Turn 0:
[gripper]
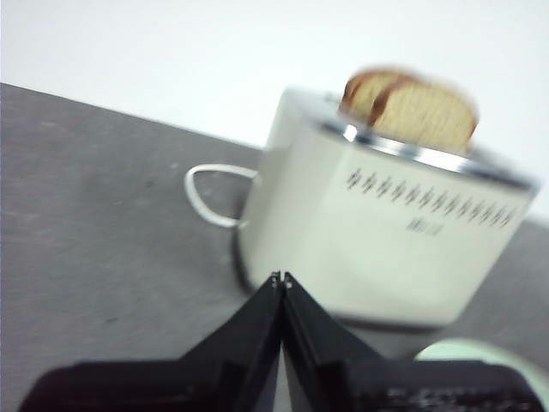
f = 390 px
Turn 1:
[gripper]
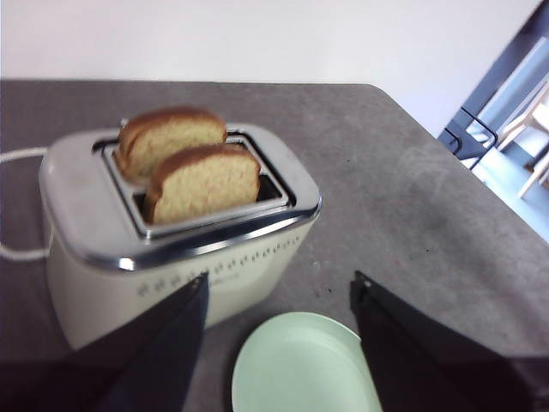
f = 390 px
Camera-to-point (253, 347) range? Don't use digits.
forty-six centimetres
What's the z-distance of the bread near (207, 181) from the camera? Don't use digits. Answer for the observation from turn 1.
thirty-four centimetres
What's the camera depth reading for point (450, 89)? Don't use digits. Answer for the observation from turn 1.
one hundred fifty-one centimetres
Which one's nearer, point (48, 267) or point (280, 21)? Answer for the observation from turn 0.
point (48, 267)
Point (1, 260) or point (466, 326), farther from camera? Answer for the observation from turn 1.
point (466, 326)
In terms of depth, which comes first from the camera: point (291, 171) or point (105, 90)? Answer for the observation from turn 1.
point (291, 171)
